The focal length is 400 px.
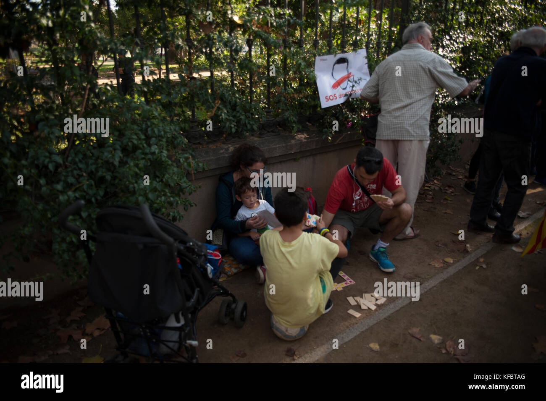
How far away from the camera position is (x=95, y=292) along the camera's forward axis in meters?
2.52

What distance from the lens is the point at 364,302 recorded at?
3746 millimetres

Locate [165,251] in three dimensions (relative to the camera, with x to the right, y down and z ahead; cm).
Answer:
(-62, 29, 229)

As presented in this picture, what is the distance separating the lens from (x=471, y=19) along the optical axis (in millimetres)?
6223

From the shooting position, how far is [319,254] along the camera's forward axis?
300 centimetres

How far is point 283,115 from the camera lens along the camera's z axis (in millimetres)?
4855

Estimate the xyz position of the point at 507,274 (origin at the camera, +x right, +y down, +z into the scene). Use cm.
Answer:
(245, 77, 415)

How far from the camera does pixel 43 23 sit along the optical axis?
2857 millimetres

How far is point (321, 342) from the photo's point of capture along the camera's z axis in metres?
3.26

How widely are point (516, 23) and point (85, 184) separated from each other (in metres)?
7.50

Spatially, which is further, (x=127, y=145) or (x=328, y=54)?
(x=328, y=54)

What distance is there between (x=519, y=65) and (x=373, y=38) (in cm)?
196

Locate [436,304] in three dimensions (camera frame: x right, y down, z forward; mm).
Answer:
(1529, 969, 3719)

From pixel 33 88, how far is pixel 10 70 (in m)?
0.23

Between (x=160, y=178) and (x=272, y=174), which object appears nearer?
(x=160, y=178)

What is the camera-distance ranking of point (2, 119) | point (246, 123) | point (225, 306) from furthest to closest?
point (246, 123), point (225, 306), point (2, 119)

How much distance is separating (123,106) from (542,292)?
4.20m

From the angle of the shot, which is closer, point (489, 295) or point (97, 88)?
point (97, 88)

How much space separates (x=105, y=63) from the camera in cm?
349

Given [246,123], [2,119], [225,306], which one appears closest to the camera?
[2,119]

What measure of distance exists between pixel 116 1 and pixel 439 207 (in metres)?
4.77
